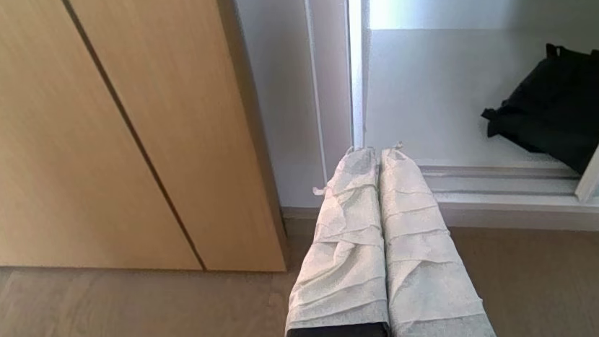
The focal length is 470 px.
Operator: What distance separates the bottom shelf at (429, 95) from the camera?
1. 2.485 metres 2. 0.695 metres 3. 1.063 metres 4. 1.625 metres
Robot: 3
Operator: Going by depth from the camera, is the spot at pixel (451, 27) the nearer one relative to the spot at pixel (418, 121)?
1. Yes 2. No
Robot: 2
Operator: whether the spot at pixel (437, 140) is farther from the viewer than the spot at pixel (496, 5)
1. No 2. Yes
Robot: 1
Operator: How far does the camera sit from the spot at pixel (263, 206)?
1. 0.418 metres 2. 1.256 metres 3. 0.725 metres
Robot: 3
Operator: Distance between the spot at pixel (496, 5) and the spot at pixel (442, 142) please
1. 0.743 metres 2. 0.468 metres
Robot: 2
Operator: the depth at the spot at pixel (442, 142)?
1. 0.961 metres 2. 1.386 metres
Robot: 1
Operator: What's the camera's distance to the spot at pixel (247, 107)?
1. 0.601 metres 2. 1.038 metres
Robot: 1
